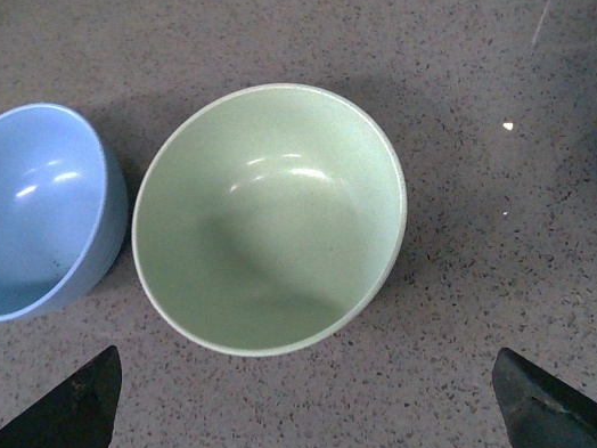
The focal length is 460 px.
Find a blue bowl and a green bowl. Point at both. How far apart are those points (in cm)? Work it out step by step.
Blue bowl: at (26, 221), depth ≈ 31.4 cm
Green bowl: at (272, 205), depth ≈ 26.4 cm
Offset in the image plane ≈ 17.0 cm
Depth offset = 31.4 − 26.4 = 5.0 cm
Distance = √(offset in the image plane² + depth offset²) = √(17.0² + 5.0²) = 17.7 cm
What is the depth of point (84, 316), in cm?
29.2
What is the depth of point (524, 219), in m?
0.225
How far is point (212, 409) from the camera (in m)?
0.252
